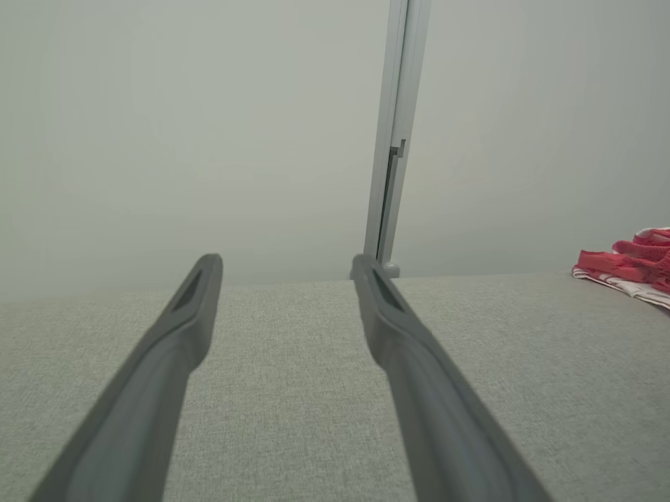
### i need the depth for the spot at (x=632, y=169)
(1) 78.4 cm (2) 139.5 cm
1

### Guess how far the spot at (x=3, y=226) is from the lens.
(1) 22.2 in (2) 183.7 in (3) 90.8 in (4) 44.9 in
1

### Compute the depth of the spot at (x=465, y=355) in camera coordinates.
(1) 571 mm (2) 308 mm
2

